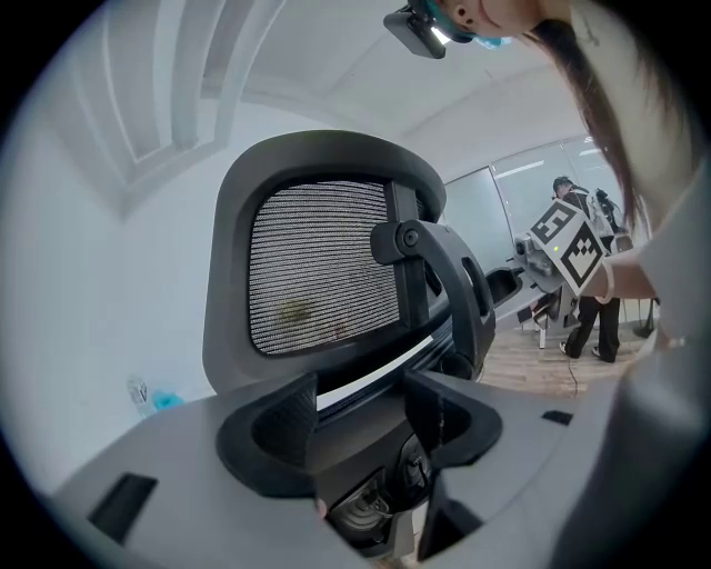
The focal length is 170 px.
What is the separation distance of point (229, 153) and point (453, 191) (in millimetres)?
2647

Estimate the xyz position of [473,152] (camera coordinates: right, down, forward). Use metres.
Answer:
(1.592, -1.833, 1.642)

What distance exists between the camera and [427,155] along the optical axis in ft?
6.79

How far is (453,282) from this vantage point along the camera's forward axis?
0.09 m

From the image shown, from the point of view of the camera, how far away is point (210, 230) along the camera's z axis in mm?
578

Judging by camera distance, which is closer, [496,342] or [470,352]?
[470,352]

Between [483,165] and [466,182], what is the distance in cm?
35.5

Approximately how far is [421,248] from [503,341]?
2510 millimetres

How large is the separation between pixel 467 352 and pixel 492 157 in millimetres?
2836

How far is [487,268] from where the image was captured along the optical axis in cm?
200.2

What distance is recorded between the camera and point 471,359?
8.5 centimetres

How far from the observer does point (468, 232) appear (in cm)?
208.9

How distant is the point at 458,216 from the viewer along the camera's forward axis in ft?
6.99

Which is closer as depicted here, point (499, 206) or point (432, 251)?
point (432, 251)

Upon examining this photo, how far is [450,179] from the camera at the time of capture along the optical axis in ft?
6.57

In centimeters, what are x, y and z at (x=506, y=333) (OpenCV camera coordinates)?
(202.1, 64.0, 178.9)

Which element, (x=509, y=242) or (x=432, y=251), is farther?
(x=509, y=242)
